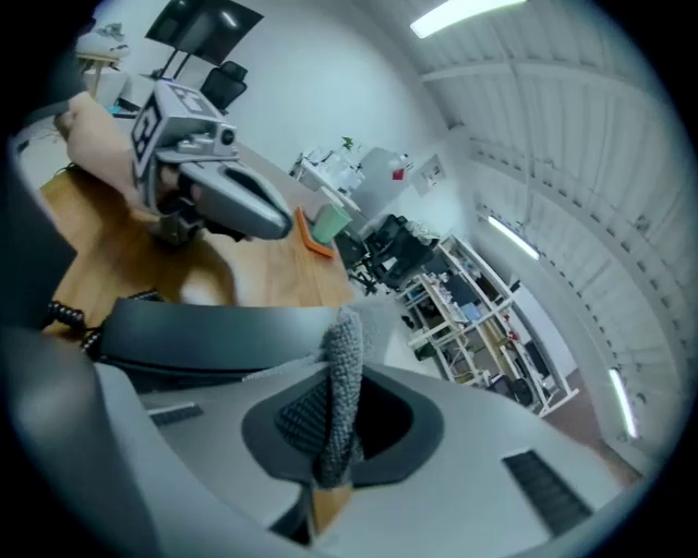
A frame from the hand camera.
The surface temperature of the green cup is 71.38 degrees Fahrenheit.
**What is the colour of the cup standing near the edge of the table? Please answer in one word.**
Green

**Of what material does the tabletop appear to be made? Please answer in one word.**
Wood

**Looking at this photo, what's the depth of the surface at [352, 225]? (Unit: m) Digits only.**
2.4

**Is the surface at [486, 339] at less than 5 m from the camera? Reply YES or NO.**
YES

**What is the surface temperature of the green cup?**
The surface temperature of the green cup is 71.38 degrees Fahrenheit.

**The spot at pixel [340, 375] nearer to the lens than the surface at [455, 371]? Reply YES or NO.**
YES

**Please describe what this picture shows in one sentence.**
A wide-angle view from a gripper shows a grey textured item between its jaws, with a person's hand holding another gripper device over a table and a room with shelves and office chairs in the background.

